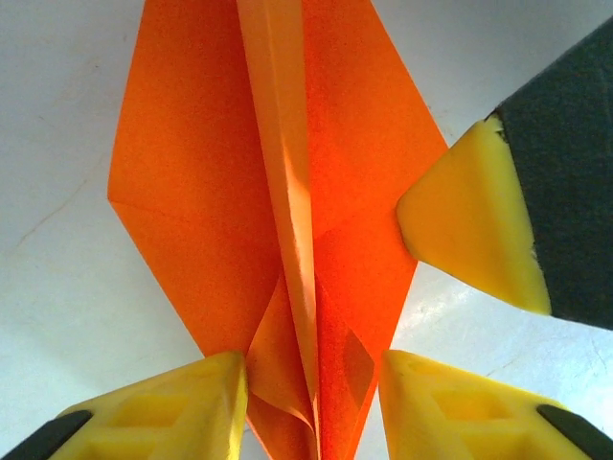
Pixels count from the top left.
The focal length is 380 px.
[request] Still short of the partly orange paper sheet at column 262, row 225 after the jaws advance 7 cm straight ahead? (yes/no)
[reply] no
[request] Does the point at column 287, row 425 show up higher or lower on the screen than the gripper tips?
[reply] lower
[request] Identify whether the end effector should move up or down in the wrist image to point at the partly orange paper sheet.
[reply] up
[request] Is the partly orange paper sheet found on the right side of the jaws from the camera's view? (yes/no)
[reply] no
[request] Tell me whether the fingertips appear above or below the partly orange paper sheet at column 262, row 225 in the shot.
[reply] below
